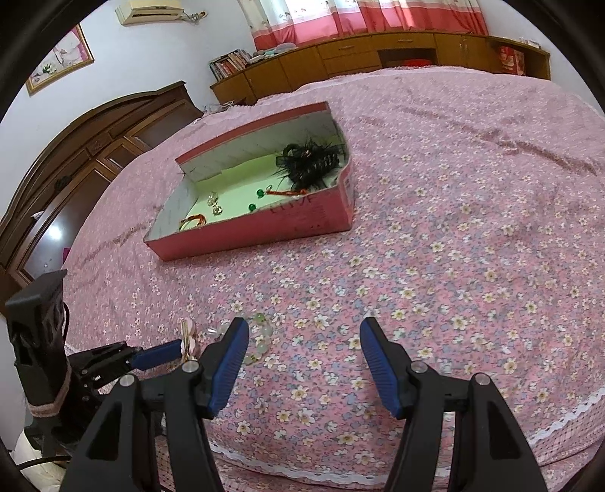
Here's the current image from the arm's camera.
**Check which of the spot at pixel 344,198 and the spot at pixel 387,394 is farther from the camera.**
the spot at pixel 344,198

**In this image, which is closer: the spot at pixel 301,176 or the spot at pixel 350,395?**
the spot at pixel 350,395

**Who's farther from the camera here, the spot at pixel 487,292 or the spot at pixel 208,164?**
the spot at pixel 208,164

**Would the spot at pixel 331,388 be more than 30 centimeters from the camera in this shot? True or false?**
false

